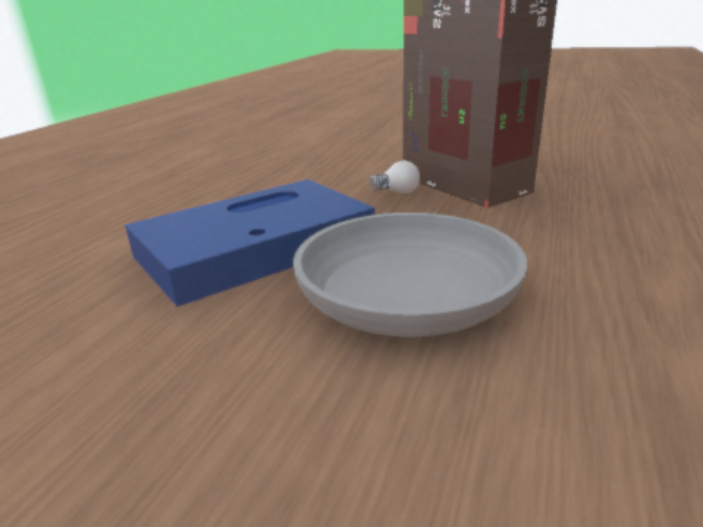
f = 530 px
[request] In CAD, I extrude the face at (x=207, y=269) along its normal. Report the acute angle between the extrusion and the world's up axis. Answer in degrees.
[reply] ~90 deg
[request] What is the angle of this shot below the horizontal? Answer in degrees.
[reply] ~26 deg
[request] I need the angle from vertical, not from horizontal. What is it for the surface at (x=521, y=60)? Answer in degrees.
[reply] ~0 deg
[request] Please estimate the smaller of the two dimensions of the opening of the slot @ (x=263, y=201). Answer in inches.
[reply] ~0.8 inches
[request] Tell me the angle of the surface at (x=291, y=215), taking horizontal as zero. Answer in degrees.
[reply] ~0 deg
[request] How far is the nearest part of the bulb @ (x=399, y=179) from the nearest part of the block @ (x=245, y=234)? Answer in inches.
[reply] ~1.7 inches
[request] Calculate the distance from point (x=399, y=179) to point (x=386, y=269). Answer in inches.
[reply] ~4.9 inches
